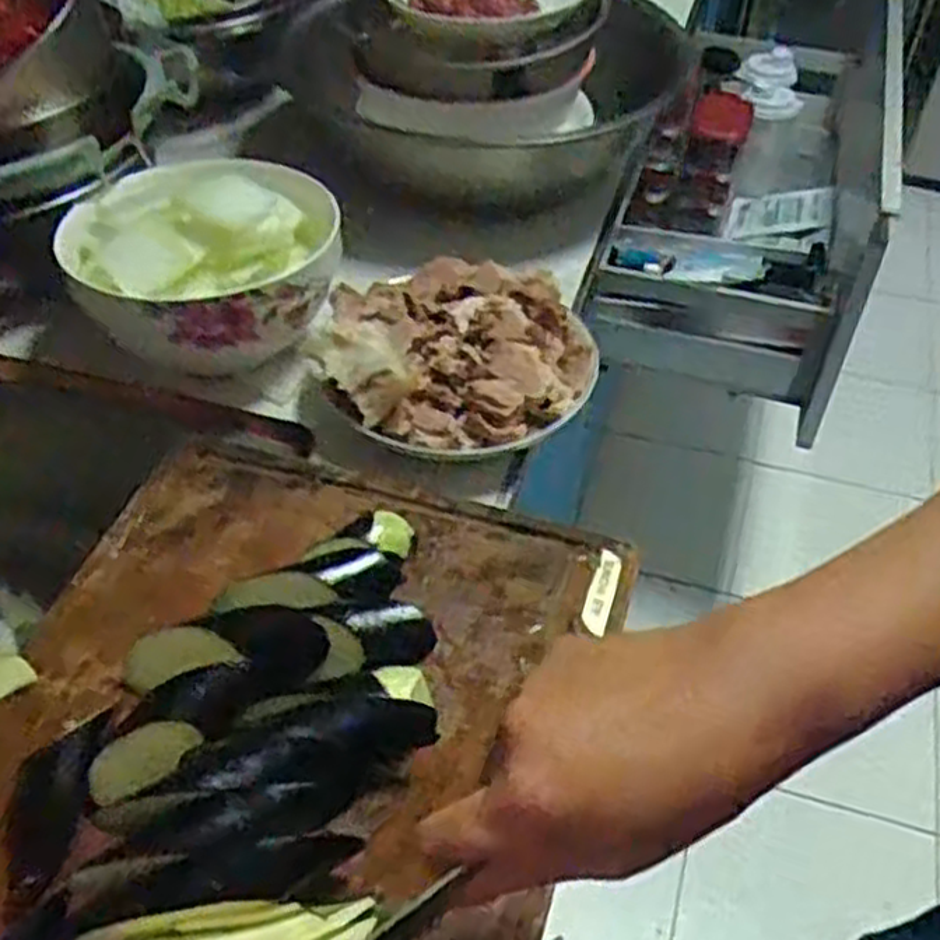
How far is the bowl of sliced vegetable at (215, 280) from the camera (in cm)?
64.2
